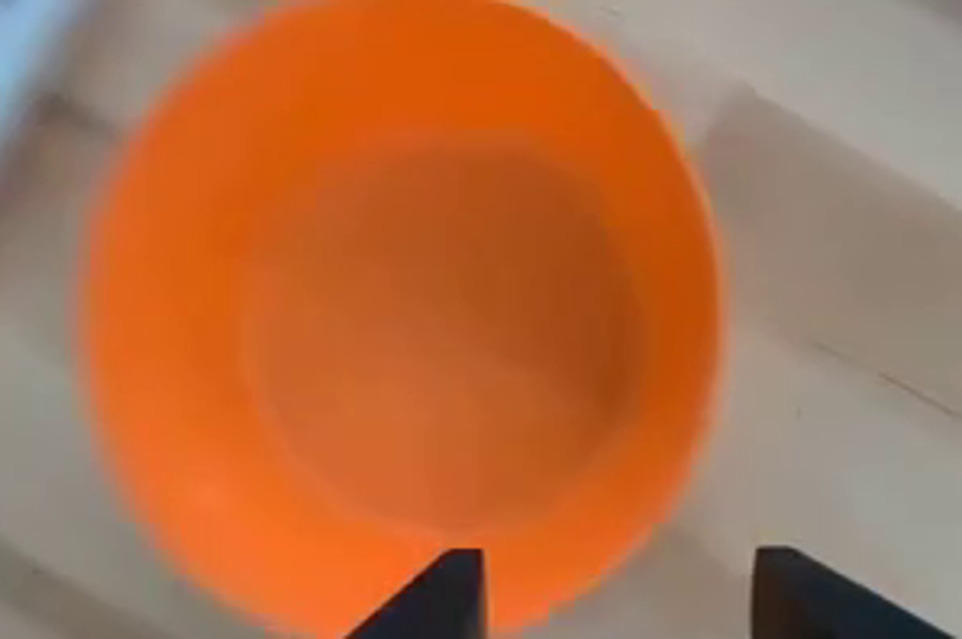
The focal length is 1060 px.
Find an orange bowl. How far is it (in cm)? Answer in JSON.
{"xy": [401, 275], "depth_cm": 23.1}
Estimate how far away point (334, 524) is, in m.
0.226
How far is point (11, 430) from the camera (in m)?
0.249
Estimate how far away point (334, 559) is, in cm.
21.2
